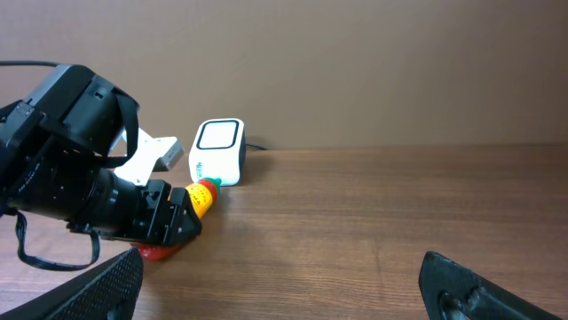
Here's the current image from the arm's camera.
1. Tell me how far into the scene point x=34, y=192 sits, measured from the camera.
21.4 cm.
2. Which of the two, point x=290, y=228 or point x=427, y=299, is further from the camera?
Point x=290, y=228.
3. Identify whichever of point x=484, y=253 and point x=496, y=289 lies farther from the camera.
Point x=484, y=253.
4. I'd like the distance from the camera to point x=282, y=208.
44.0 cm.
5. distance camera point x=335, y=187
48.2 cm.
